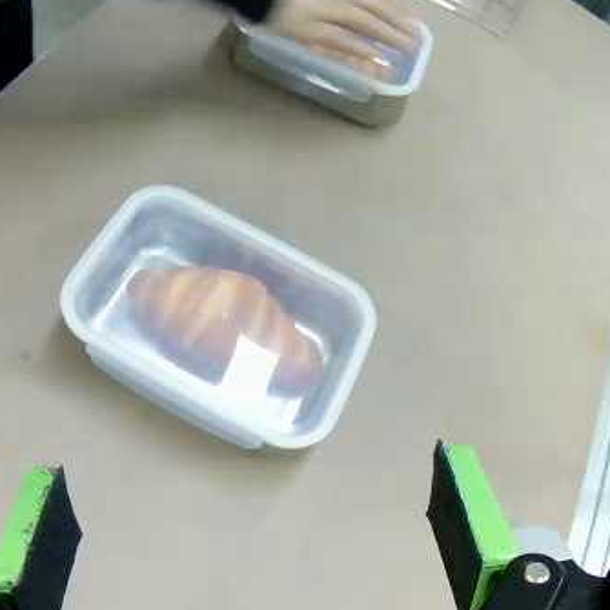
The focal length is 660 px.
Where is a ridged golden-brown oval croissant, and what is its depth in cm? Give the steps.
Location: (203, 306)
Edges: (134, 302), (311, 342)
Apparent size = sqrt((311 - 134)**2 + (342 - 302)**2) = 181 px
True size ~ 13.1 cm
Distance = focal length * true size / apparent size = 660 * 13.1 / 181 = 47.8 cm
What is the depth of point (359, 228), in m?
0.557
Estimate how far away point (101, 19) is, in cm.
62.2
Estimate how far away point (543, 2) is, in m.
0.845
